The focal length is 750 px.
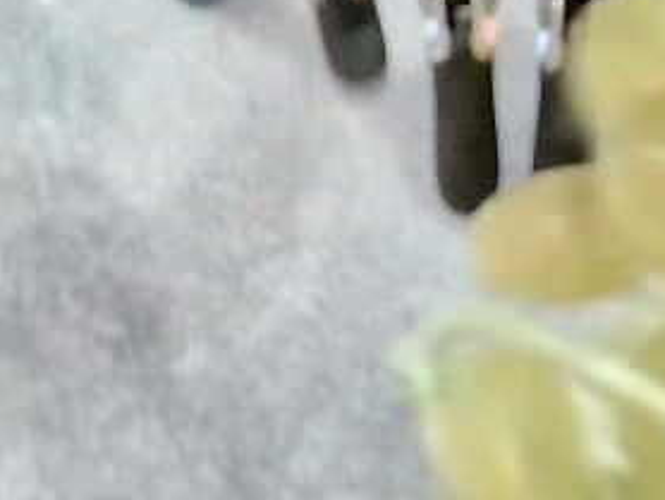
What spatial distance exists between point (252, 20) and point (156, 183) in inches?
6.38

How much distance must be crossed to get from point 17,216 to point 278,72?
0.209 m

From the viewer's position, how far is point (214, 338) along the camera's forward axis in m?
0.538

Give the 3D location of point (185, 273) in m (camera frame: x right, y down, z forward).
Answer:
(-0.097, 0.016, 0.557)

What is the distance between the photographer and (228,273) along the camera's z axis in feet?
1.825

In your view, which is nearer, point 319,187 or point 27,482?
point 27,482

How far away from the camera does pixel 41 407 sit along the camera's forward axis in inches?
20.60

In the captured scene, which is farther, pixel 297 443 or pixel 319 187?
pixel 319 187

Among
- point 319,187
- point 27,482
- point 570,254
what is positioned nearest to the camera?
point 570,254

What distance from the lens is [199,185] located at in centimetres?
58.4

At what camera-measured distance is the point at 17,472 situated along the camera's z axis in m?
0.509

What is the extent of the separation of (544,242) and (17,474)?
0.500m

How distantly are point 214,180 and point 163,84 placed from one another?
92 millimetres

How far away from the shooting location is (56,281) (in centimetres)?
55.6

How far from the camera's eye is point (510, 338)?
0.114 metres

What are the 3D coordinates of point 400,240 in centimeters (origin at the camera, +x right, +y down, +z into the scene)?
(5.2, -0.7, 56.2)

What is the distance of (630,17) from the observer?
0.256 ft

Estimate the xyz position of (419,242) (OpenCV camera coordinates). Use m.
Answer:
(0.066, -0.005, 0.561)

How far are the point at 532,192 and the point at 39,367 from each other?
0.508m

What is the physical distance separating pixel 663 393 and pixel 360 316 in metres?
0.480

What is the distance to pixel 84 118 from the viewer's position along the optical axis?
0.606m

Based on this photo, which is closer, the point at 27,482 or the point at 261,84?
the point at 27,482

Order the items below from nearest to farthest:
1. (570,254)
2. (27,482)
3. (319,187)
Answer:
(570,254) → (27,482) → (319,187)
